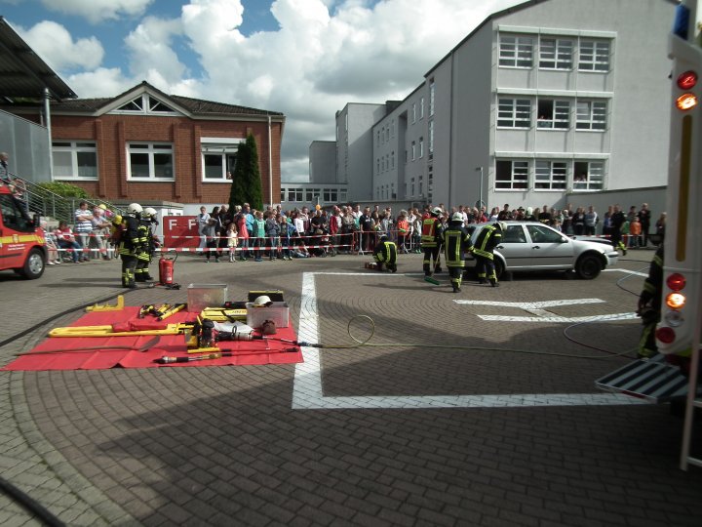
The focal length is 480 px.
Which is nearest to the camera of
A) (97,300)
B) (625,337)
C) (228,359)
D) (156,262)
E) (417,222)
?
(228,359)

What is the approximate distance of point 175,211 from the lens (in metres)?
24.8

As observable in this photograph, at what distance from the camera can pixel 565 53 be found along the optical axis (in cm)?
2916

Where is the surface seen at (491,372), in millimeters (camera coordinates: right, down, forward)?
(1760, 1358, 5973)

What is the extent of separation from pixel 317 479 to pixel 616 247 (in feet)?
68.5

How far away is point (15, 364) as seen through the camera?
5.96m

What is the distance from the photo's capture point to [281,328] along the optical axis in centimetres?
782

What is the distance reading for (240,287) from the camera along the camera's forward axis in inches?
473

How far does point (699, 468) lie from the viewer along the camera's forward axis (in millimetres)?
3705

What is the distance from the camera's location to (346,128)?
2552 inches

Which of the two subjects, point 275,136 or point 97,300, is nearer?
point 97,300

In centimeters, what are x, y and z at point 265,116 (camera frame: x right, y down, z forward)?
(-496, -854, 2781)

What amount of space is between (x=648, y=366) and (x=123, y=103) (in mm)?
29037

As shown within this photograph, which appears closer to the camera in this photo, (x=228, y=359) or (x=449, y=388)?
(x=449, y=388)

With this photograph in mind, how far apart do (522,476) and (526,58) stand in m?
30.4

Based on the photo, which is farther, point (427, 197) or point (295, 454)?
point (427, 197)

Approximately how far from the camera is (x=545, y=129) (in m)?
29.2

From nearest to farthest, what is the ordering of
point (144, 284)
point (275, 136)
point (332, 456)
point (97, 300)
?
point (332, 456) → point (97, 300) → point (144, 284) → point (275, 136)

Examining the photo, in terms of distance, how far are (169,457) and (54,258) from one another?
15197 mm

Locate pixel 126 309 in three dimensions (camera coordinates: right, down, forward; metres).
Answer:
(-4.25, 0.88, 9.04)

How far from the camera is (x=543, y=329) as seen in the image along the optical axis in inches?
328

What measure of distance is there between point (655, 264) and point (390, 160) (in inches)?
2021

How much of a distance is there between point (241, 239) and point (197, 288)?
10078mm
